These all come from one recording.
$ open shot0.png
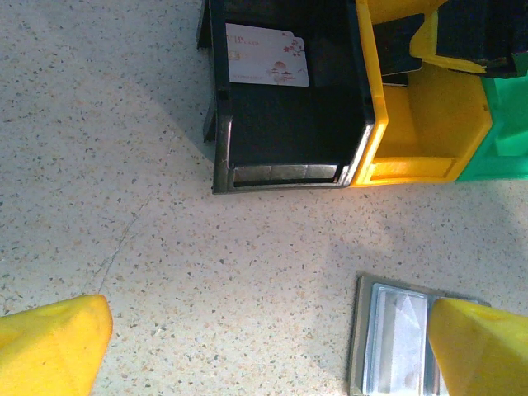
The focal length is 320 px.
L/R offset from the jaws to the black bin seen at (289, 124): right: 2cm
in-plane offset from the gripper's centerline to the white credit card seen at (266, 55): left: 0cm / up: 5cm
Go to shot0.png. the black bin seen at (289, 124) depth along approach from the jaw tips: 23cm
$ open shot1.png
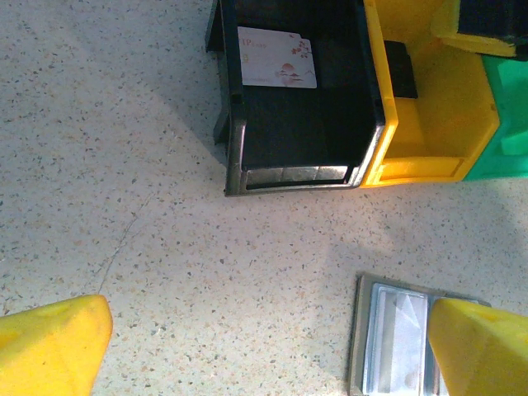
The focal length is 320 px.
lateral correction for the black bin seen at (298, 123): right: 3cm
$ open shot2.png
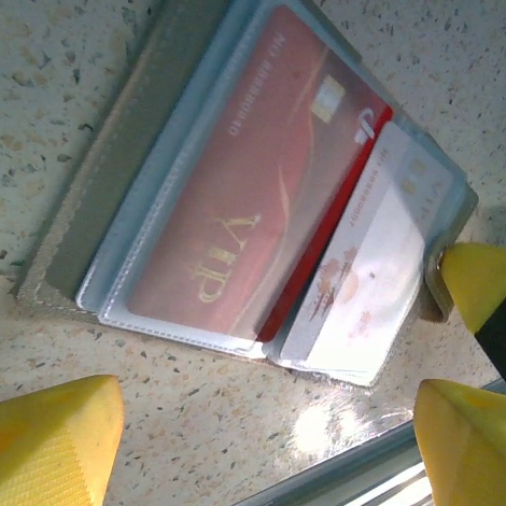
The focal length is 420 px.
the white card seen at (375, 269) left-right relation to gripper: right
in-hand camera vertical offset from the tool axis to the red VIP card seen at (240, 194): up: 3cm
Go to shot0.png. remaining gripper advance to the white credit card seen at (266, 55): 27cm
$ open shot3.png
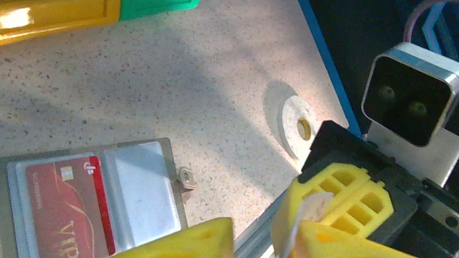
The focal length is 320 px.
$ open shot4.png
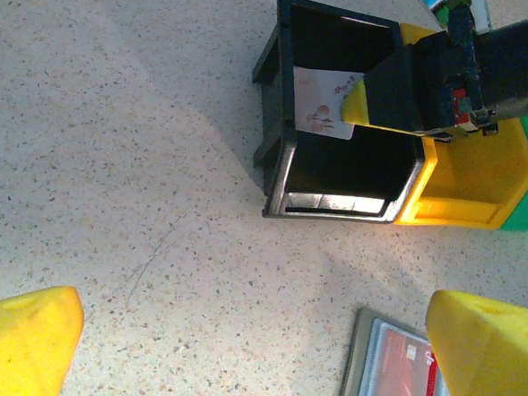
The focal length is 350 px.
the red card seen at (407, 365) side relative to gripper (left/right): right
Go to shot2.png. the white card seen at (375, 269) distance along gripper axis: 7cm
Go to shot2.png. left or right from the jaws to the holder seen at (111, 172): left
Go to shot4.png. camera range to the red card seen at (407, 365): 29cm
